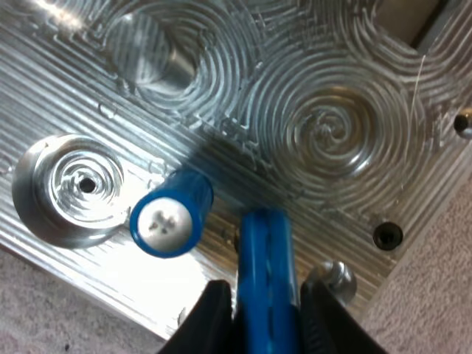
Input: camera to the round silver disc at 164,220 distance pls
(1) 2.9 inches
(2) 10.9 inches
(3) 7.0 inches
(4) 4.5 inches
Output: 4
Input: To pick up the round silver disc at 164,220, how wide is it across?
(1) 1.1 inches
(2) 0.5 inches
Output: 2
